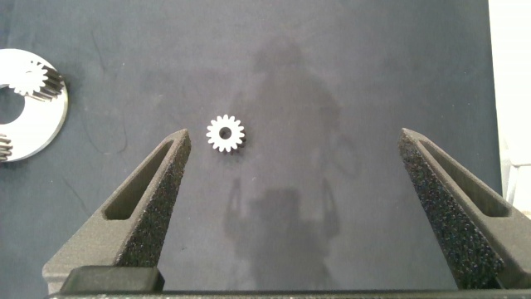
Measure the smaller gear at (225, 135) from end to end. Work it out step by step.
Actual span ≈ 3.9 cm
Endpoints: (221, 117), (230, 151)
Span in pixels = √((230 − 221)² + (151 − 117)²) = 35 px
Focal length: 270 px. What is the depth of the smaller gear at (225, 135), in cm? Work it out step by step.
Distance from the camera = focal length × actual span / span in pixels = 270 × 3.9 / 35 = 30.1 cm
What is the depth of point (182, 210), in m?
0.32
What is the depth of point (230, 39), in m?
0.34
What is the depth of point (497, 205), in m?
0.08
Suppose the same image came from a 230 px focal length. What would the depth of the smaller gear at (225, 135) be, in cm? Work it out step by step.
Distance from the camera = focal length × actual span / span in pixels = 230 × 3.9 / 35 = 25.6 cm
